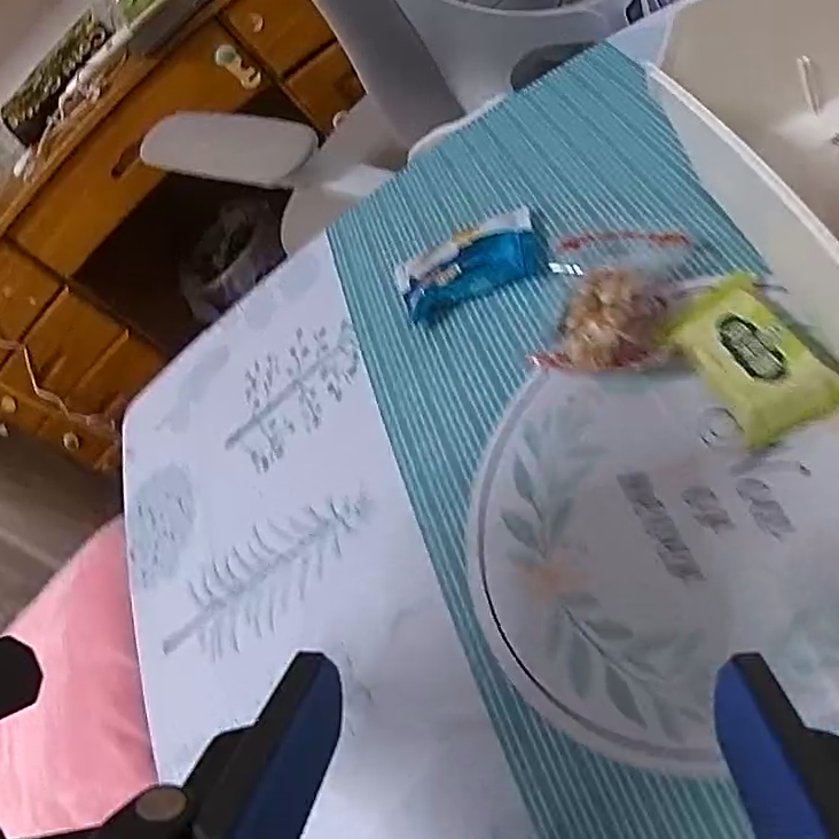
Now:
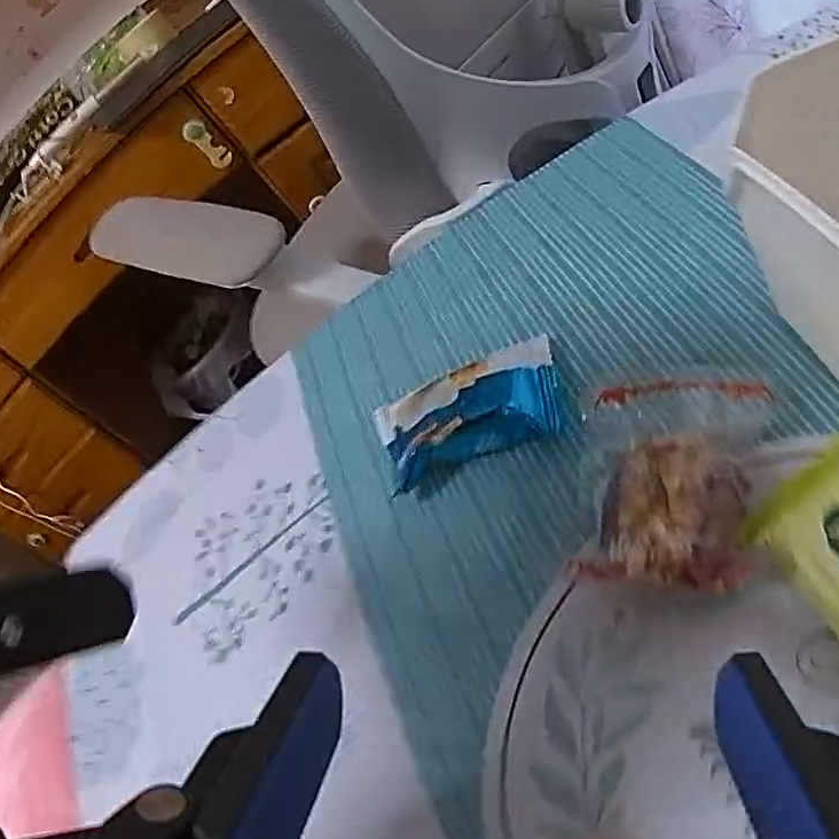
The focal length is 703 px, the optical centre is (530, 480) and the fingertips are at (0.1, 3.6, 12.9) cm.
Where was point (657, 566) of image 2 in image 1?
[591, 353]
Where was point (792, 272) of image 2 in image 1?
[704, 159]
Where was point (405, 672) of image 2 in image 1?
[413, 460]
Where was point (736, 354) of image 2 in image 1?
[665, 214]
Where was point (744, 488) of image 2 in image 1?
[661, 304]
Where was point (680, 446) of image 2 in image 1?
[614, 273]
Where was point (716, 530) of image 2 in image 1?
[637, 329]
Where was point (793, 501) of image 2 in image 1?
[697, 313]
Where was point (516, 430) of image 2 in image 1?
[501, 275]
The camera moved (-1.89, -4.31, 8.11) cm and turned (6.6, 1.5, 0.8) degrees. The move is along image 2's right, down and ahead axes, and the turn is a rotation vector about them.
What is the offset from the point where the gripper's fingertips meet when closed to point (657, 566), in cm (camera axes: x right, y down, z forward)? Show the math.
Match in image 1: (591, 353)
Lens distortion: small
Without the rotation = (591, 353) rotated by (-6.6, -1.5, -0.8) degrees = (571, 435)
Shift in y = 435 − 566 = -131 px
Pixels from centre = 435 − 480 = -45 px
Depth = (focal length × move down − pixels from centre × move ahead) / shift = (703 × (-4.31) − (-45) × 8.11) / (-131) = (-3029.93 − (-364.95)) / (-131) = -2664.98 / (-131) = 20.3 cm
Right of the camera = (x − centre x) × depth / focal length = (657 − 530) × 20.3 / 703 = 3.7 cm
Down from the camera = (y − centre y) × depth / focal length = (566 − 480) × 20.3 / 703 = 2.5 cm
Offset = (right, down, depth) − fingertips = (3.7, 2.5, 20.3) − (0.1, 3.6, 12.9) = (3.6, -1.1, 7.4) cm
If I closed now, would that point be between the fingertips? no
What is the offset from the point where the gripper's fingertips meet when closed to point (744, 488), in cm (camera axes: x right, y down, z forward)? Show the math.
Match in image 1: (661, 304)
Lens distortion: small
Without the rotation = (661, 304) rotated by (-6.6, -1.5, -0.8) degrees = (638, 387)
Shift in x = 638 − 744 = -106 px
Pixels from centre = 638 − 530 = 108 px
Depth = (focal length × move right − pixels from centre × move ahead) / shift = (703 × (-1.89) − 108 × 8.11) / (-106) = (-1328.67 − 875.88) / (-106) = -2204.55 / (-106) = 20.8 cm
Right of the camera ≈ 6.5 cm
Down from the camera ≈ 0.2 cm
Offset = (right, down, depth) − fingertips = (6.5, 0.2, 20.8) − (0.1, 3.6, 12.9) = (6.4, -3.4, 7.9) cm
If I closed now, would that point be between the fingertips? no
